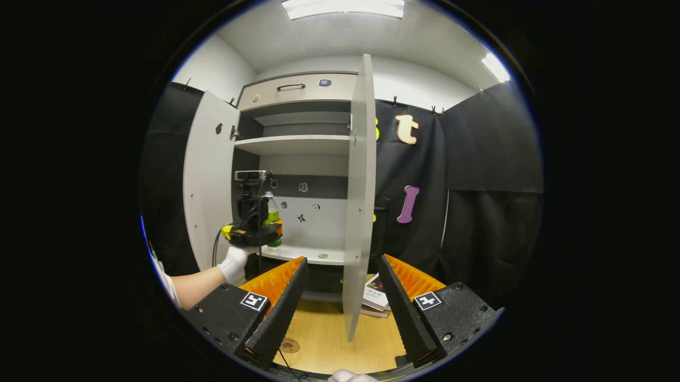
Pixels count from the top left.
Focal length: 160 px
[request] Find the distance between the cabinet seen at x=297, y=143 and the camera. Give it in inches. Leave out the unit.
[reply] 20.3
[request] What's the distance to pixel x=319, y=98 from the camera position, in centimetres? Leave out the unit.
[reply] 43.0
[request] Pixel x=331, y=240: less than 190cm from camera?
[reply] yes
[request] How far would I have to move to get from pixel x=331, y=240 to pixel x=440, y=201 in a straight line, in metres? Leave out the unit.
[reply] 0.882
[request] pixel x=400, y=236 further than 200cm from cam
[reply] no
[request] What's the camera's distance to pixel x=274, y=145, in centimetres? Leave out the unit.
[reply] 52.8
